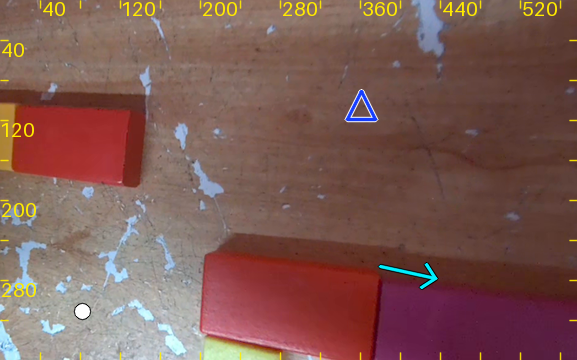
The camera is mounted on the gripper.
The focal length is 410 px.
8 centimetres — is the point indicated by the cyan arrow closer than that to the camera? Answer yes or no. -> No
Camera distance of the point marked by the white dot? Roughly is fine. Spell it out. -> Seventeen centimetres
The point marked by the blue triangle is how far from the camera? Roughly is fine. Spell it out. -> Sixteen centimetres
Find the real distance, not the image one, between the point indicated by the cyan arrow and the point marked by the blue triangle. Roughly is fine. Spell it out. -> Six centimetres
